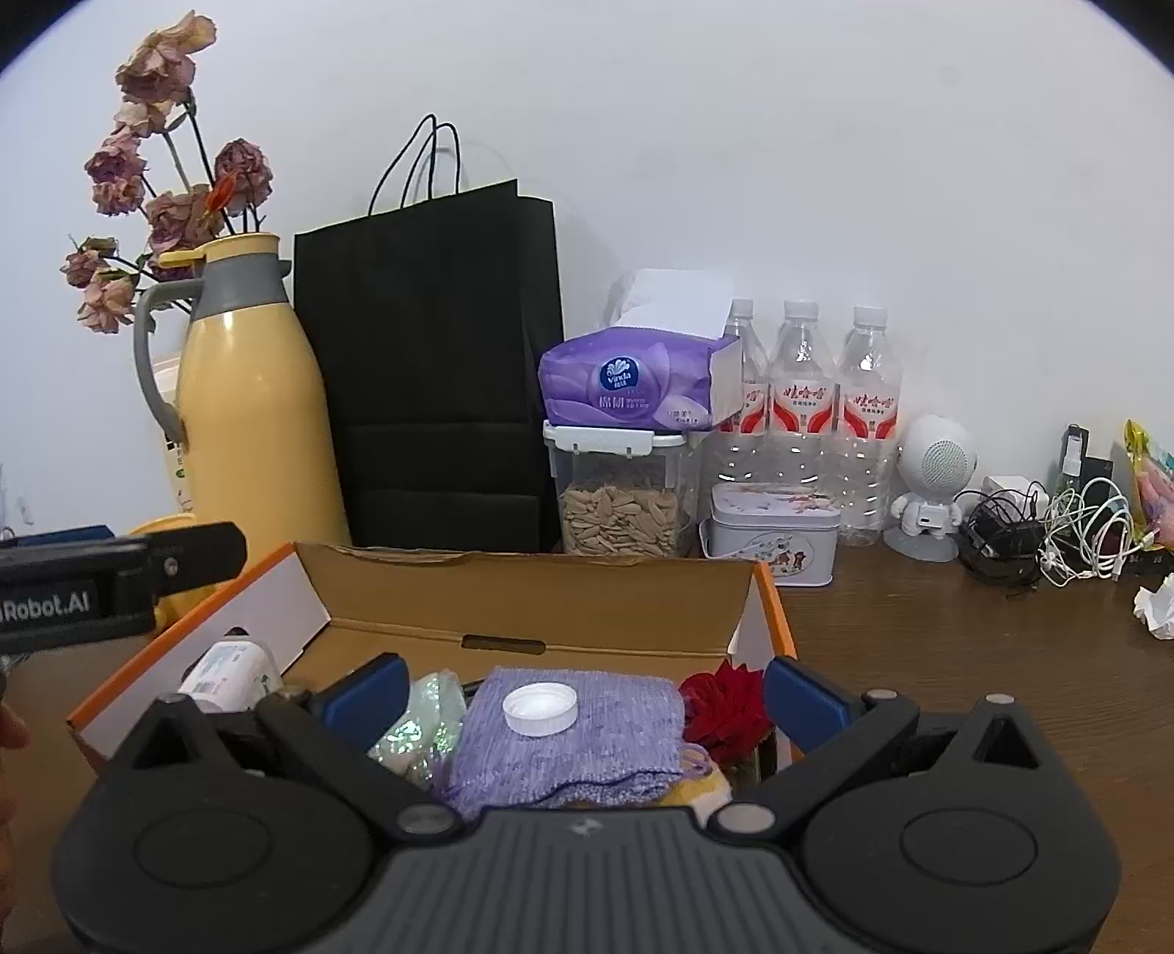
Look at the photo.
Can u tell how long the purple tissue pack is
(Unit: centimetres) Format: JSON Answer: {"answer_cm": 16.0}
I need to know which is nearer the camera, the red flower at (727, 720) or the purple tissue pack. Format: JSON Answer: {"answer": "red flower"}
